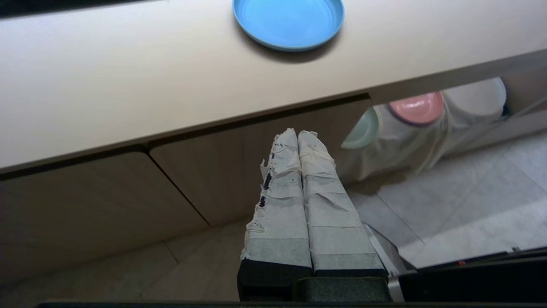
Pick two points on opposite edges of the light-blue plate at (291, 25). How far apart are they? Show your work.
True size ≈ 17.6 cm
Opposite edges: (240, 25), (340, 25)
Apparent size = 340 - 240 = 100 px
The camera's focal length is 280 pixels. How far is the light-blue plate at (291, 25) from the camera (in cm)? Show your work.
Depth = focal length * true size / apparent size = 280 * 17.6 / 100 = 49.3 cm
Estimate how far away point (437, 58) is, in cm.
50.5
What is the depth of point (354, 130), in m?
0.899
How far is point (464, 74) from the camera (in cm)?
53.5
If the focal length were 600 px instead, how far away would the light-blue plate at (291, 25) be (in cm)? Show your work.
Depth = focal length * true size / apparent size = 600 * 17.6 / 100 = 105.6 cm
